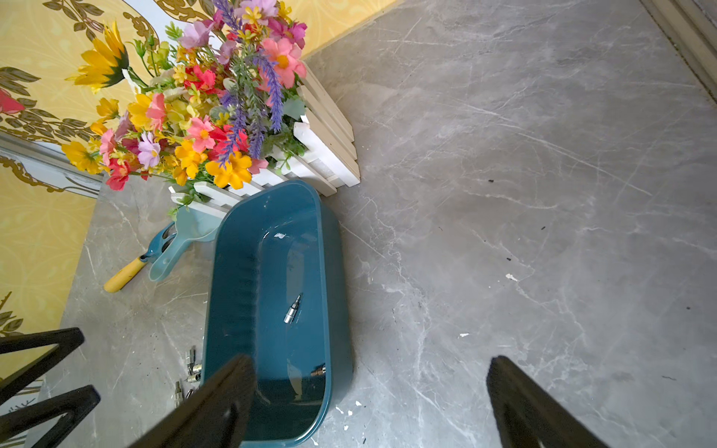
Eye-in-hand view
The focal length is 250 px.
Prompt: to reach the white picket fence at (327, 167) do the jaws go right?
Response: No

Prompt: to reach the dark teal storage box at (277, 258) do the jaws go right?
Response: No

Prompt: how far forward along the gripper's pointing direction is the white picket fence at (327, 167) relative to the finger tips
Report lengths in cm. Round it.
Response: ~25 centimetres

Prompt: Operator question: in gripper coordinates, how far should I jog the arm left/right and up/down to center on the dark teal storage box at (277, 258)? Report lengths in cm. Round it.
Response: 13 centimetres left and 11 centimetres down

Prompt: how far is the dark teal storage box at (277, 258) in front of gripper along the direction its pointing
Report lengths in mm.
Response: ~239 millimetres

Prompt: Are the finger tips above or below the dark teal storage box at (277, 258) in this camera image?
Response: Below

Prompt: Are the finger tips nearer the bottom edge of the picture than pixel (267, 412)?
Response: No

